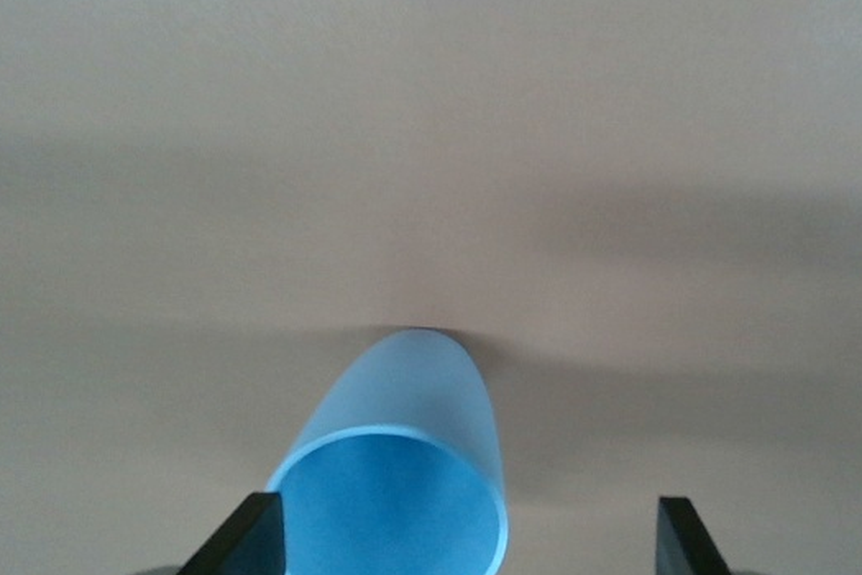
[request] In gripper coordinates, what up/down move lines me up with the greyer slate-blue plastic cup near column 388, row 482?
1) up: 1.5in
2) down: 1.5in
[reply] 2) down: 1.5in
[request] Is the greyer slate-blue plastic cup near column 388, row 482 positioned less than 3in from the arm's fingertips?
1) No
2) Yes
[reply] 1) No
